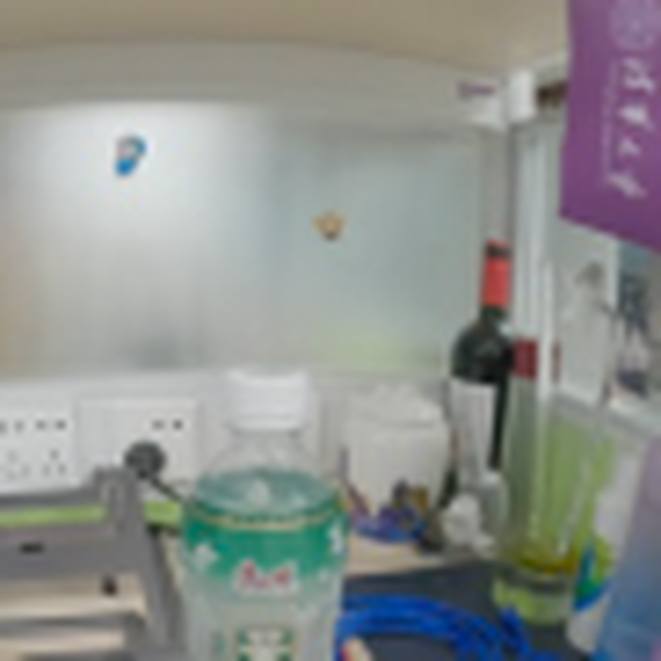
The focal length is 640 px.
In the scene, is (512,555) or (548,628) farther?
(512,555)

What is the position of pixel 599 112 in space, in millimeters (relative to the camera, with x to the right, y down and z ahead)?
(177, -154, 376)

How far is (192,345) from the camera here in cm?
60.1

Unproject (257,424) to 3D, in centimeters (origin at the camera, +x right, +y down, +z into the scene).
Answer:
(-2.4, 3.1, 20.8)

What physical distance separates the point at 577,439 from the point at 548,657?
0.188 meters

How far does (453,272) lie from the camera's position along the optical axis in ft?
2.216

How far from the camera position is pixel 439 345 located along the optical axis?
2.242 feet

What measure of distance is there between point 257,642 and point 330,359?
0.456m

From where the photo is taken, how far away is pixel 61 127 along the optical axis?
53.3cm

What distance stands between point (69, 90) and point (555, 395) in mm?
505

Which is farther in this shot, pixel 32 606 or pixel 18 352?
pixel 18 352

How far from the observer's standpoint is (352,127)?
61.6 cm

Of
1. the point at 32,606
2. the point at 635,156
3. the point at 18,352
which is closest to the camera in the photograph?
the point at 635,156

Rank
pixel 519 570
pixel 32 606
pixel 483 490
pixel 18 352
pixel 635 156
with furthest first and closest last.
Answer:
1. pixel 18 352
2. pixel 483 490
3. pixel 519 570
4. pixel 32 606
5. pixel 635 156

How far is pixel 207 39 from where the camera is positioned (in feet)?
1.802

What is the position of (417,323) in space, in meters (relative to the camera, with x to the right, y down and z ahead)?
(0.092, -0.011, 0.671)

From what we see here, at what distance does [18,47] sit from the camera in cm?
49.0

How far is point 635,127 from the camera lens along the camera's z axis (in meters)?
0.346

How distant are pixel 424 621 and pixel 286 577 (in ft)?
0.909

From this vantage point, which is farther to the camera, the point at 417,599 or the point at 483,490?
the point at 483,490

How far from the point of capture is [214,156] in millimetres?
582

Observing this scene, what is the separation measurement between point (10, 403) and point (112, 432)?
9.9cm

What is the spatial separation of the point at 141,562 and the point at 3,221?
1.109 ft
